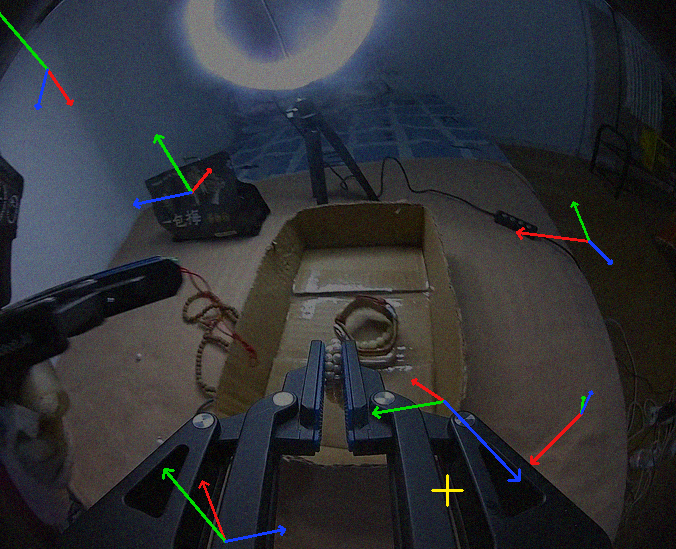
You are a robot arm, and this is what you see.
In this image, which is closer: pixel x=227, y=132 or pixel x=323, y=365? Comparing how far pixel x=227, y=132 and pixel x=323, y=365 are from the camera, the nearer is pixel x=323, y=365.
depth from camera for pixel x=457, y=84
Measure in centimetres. From the lens, pixel x=457, y=84 is about 105.8 cm away.
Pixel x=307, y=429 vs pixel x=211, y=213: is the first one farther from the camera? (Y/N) N.
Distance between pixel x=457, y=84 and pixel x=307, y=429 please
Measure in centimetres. The distance separating pixel x=457, y=84 and pixel x=307, y=429 is roughly 170.8 cm.
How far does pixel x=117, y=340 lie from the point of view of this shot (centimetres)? Along the camera's viewing axis, pixel x=117, y=340 is 32.2 cm out.
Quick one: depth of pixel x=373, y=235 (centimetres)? From where the picture was taken, pixel x=373, y=235 is about 32.2 cm away.
